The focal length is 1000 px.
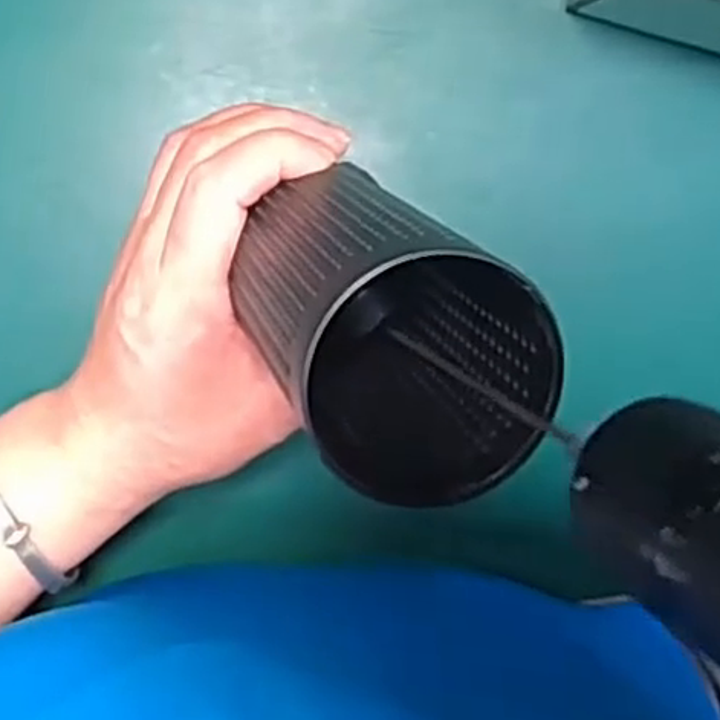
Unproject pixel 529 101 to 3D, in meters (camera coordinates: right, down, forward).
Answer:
(0.060, -0.094, 0.358)

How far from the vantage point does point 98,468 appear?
29.6 cm

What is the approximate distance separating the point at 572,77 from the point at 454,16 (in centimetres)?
4.6

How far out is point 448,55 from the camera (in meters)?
0.35

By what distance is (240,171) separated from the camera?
10.15 inches

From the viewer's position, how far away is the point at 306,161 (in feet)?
0.88

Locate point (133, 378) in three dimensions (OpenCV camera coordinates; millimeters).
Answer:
(-64, 4, 281)

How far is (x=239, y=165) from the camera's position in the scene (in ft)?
0.85

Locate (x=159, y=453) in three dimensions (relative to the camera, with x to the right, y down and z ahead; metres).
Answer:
(-0.059, 0.025, 0.294)

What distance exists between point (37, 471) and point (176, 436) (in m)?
0.05

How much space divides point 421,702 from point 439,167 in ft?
0.60

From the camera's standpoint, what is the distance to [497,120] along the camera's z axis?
360 millimetres

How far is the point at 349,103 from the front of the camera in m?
0.35

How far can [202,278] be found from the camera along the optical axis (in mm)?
263

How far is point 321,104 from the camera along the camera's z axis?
0.35 meters

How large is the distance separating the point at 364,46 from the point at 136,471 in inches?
6.66

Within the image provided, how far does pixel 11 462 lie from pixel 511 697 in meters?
0.15
